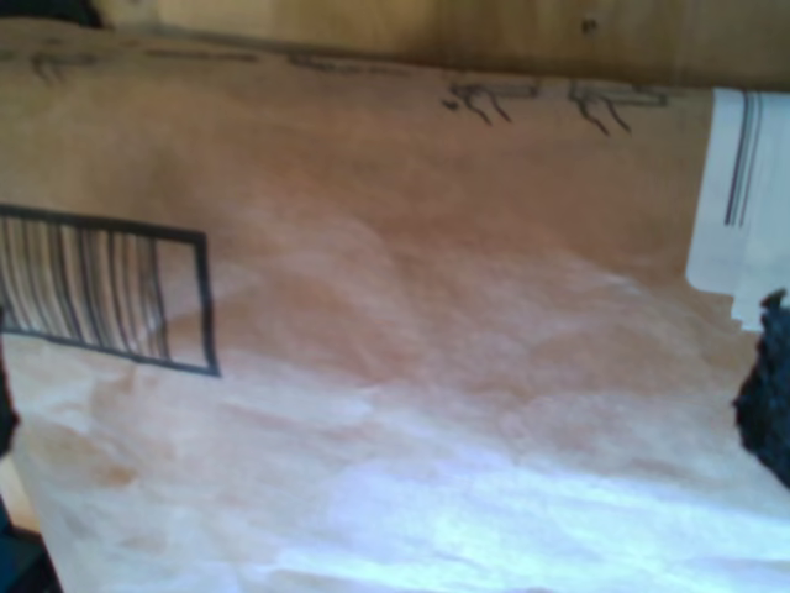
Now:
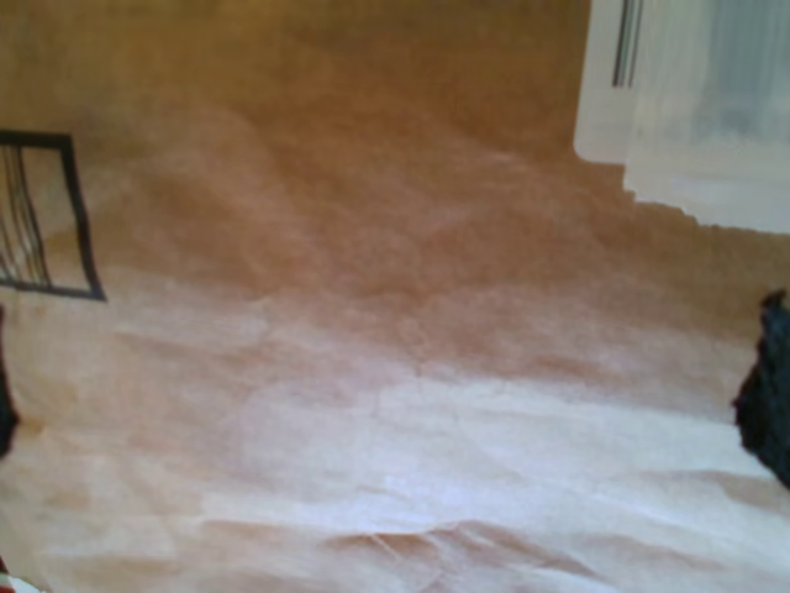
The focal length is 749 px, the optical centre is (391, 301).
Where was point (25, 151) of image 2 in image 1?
[159, 243]
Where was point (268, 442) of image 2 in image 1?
[355, 509]
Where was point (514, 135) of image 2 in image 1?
[629, 262]
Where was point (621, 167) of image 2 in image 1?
[730, 297]
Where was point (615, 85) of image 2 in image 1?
[727, 224]
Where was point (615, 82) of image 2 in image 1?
[727, 220]
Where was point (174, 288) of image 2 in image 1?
[287, 370]
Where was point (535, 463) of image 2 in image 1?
[616, 546]
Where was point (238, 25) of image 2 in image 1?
[374, 148]
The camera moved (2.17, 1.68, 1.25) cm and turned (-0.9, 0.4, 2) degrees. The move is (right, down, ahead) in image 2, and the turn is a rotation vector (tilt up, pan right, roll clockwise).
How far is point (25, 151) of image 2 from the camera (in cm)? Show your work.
In image 1: (159, 243)
Lens distortion: small
Corrected for the turn = (159, 243) rotated by (0.9, -0.4, -2) degrees = (151, 239)
Shift in x = 151 − 25 = 126 px
Pixels from centre = 151 − 391 = -240 px
Depth = (focal length × move right − pixels from centre × move ahead) / shift = (749 × 2.17 − (-240) × 1.25) / 126 = (1625.33 − (-300)) / 126 = 1925.33 / 126 = 15.3 cm
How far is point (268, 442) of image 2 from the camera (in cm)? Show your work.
In image 1: (355, 509)
Lens distortion: small
Corrected for the turn = (355, 509) rotated by (0.9, -0.4, -2) degrees = (357, 498)
Shift in x = 357 − 268 = 89 px
Pixels from centre = 357 − 391 = -34 px
Depth = (focal length × move right − pixels from centre × move ahead) / shift = (749 × 2.17 − (-34) × 1.25) / 89 = (1625.33 − (-42.5)) / 89 = 1667.83 / 89 = 18.7 cm
